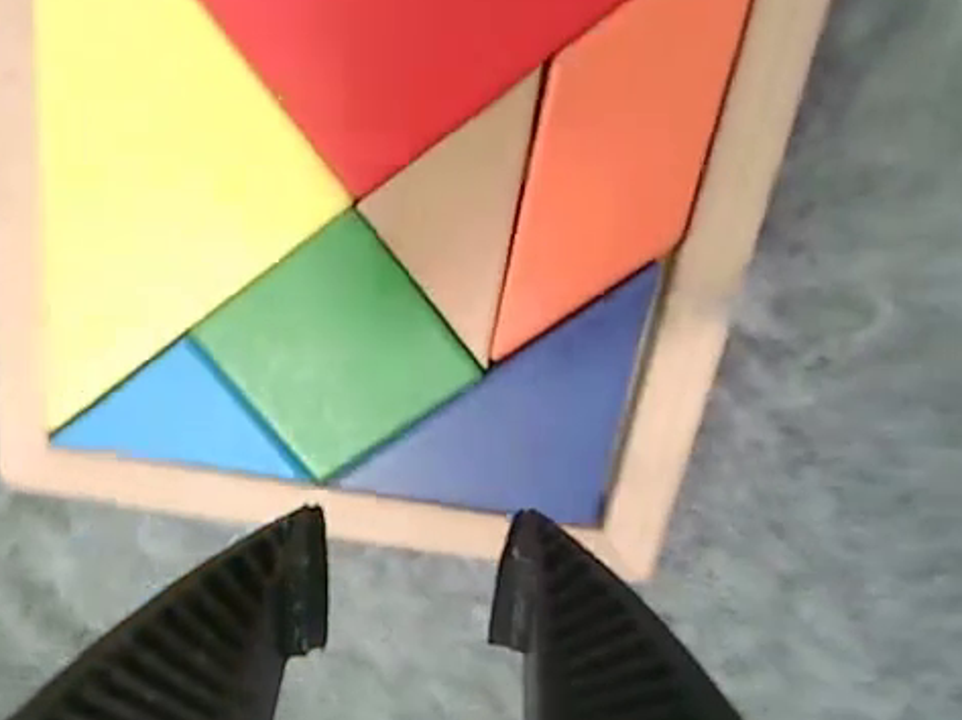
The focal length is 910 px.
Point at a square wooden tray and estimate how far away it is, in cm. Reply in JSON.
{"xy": [720, 310], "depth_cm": 15.4}
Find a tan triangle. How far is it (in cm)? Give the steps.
Position in the image: (460, 222)
Opposite edges: (378, 188), (514, 214)
Apparent size = sqrt((514 - 378)**2 + (214 - 188)**2) = 138 px
Physical size ~ 2.3 cm
Distance from the camera = focal length * physical size / apparent size = 910 * 2.3 / 138 = 15.2 cm
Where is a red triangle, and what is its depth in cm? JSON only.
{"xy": [417, 29], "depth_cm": 14.0}
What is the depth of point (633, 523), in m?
0.174
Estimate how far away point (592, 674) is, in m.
0.098
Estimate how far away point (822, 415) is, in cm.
16.8
